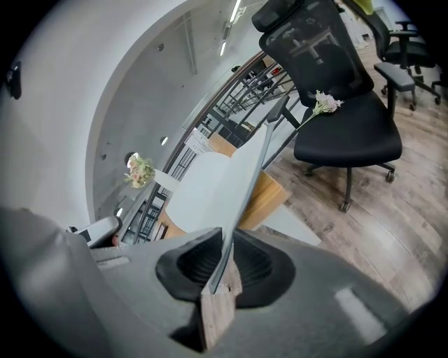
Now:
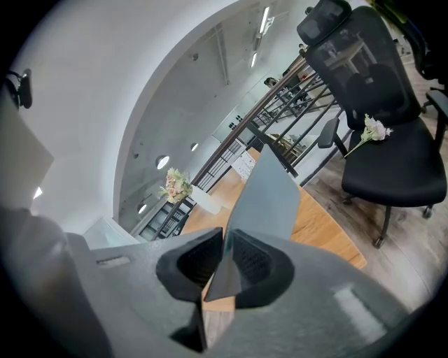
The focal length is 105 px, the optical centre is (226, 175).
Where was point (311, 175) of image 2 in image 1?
[275, 155]
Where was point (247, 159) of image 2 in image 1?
[199, 137]
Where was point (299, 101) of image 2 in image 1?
[266, 88]
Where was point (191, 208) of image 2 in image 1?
[164, 200]
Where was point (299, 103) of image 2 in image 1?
[265, 90]
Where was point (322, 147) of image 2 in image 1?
[270, 121]
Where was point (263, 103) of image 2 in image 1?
[226, 87]
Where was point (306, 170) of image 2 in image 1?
[271, 151]
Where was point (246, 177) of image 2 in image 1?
[200, 154]
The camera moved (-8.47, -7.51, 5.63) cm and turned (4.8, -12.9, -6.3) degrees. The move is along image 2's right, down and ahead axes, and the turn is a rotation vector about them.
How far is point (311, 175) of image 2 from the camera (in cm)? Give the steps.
Same point in image 1: (275, 155)
Lens distortion: too large to triangulate
Depth ≈ 100.6 cm
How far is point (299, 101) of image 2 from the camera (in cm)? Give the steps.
Same point in image 1: (266, 88)
Lens distortion: too large to triangulate
Depth ≈ 226.2 cm
